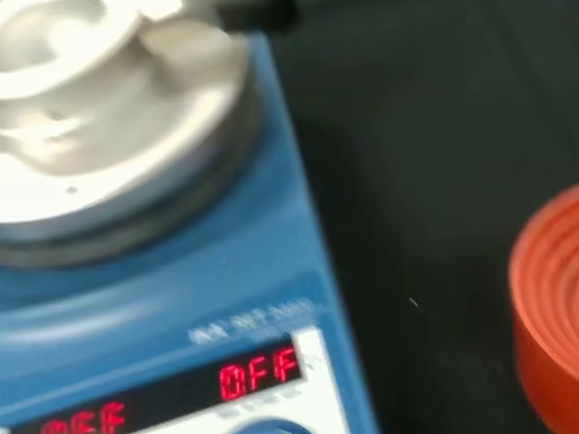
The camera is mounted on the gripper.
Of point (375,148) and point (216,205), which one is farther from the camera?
point (375,148)
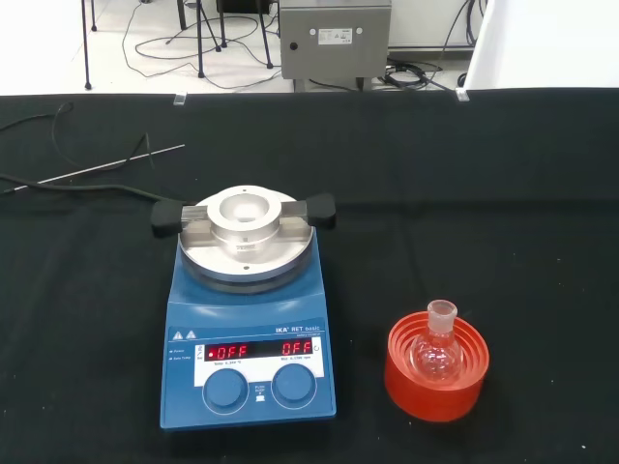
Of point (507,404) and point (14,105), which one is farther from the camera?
point (14,105)
